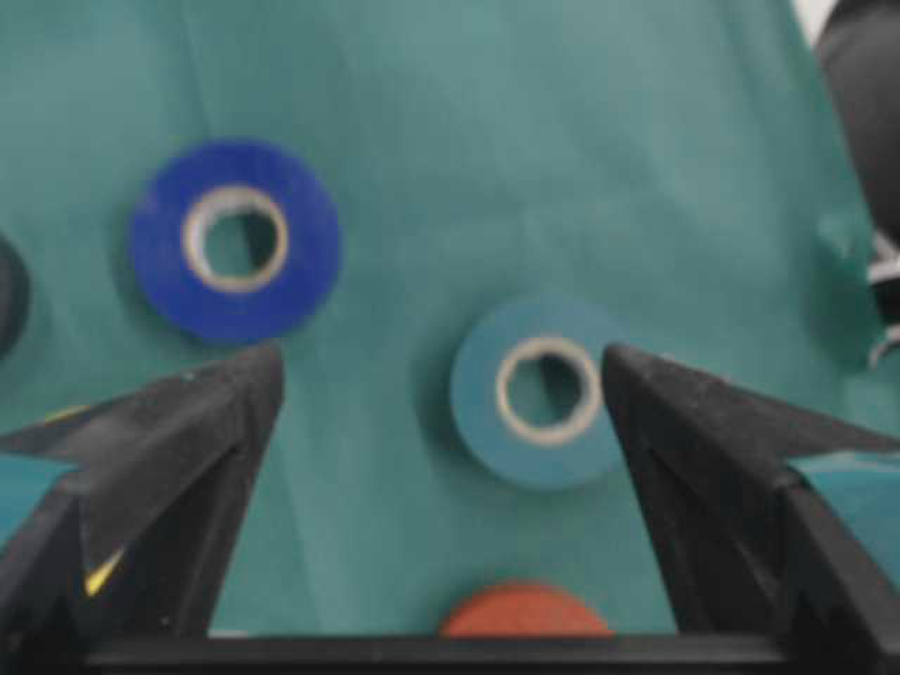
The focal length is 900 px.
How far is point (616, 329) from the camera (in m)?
0.337
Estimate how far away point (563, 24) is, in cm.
36.0
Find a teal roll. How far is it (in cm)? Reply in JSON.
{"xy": [557, 456], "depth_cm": 33.2}
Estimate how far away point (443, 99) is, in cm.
35.5
